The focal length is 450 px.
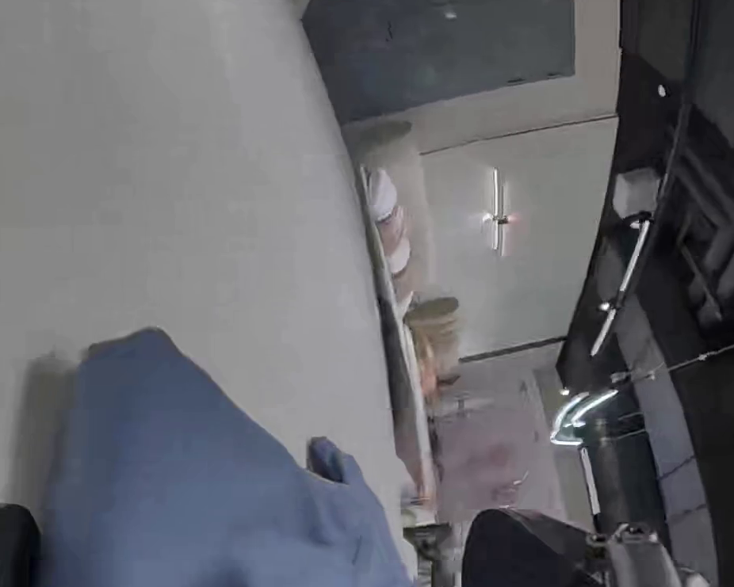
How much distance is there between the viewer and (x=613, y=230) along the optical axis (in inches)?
182.22

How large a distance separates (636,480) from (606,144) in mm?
3776

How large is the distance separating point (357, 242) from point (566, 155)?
3364 mm

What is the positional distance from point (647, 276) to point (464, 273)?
2.03 meters

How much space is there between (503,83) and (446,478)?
6.69m

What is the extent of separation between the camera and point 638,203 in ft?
13.15

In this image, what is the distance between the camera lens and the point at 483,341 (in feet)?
19.76

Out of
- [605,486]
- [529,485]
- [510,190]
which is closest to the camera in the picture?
[510,190]

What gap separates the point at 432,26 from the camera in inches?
108.11

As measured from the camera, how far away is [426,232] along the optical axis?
4.06m

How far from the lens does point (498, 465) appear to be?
23.819 feet

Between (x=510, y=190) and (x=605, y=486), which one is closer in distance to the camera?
(x=510, y=190)

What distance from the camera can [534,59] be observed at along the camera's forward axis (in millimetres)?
3007

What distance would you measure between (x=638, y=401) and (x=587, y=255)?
68.38 inches

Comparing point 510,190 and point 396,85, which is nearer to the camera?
point 396,85

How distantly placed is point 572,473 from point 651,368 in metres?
2.84

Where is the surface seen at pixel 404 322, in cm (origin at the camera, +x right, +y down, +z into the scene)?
(43.8, 33.2, 520.3)

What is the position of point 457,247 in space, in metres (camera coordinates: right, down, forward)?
(0.918, -0.456, 4.505)

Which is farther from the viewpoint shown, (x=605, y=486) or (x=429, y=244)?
(x=605, y=486)

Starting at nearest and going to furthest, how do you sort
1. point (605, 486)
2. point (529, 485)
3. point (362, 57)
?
point (362, 57) → point (605, 486) → point (529, 485)

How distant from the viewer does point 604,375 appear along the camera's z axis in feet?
17.76

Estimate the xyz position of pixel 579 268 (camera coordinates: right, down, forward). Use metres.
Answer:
(2.525, -0.293, 5.059)

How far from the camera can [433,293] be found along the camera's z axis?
504.2 centimetres
